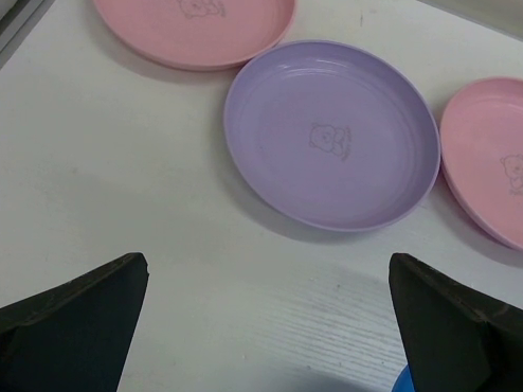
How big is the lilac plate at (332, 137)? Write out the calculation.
Real size: about 19.7 cm
Edge pixels: (227, 96), (435, 175)
Apparent size = sqrt((435 - 227)^2 + (175 - 96)^2) = 222 px
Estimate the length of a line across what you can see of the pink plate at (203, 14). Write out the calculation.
Real size: about 18.6 cm
Edge pixels: (101, 13), (293, 13)
Apparent size = 293 - 101 = 192 px
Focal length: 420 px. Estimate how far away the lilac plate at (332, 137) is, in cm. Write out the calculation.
Depth = focal length * real size / apparent size = 420 * 19.7 / 222 = 37.3 cm
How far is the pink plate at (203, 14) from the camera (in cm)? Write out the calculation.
Depth = focal length * real size / apparent size = 420 * 18.6 / 192 = 40.7 cm
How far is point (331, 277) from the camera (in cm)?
34.0
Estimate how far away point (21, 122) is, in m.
0.34
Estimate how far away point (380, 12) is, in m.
0.47
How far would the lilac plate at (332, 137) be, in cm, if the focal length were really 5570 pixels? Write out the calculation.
Depth = focal length * real size / apparent size = 5570 * 19.7 / 222 = 494.3 cm
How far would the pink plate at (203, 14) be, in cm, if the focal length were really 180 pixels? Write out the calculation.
Depth = focal length * real size / apparent size = 180 * 18.6 / 192 = 17.4 cm
